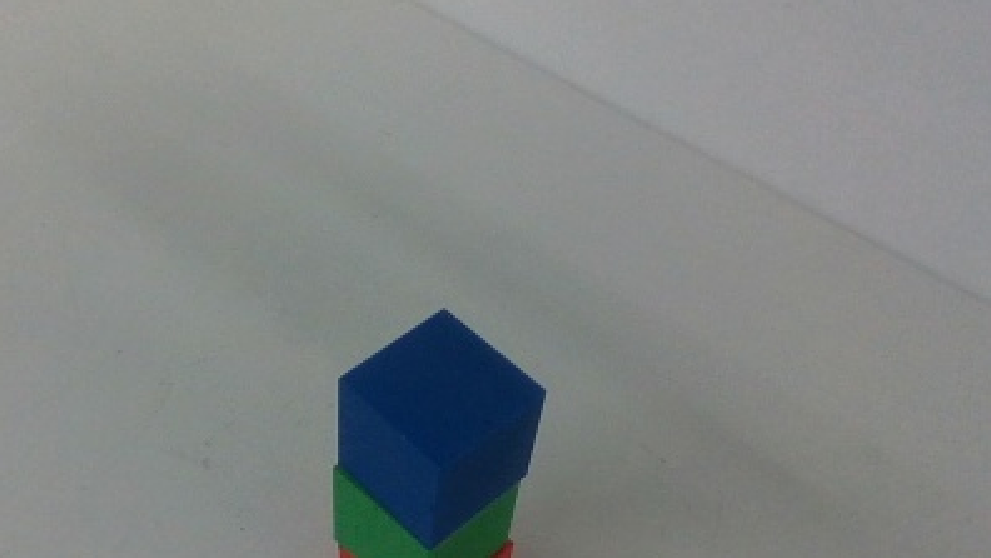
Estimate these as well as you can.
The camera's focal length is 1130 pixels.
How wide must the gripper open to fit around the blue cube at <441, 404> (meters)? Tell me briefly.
The span of the blue cube at <441, 404> from edge to edge is 0.067 meters.
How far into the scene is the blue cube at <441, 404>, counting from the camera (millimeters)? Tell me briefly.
The camera is separated from the blue cube at <441, 404> by 371 millimeters.
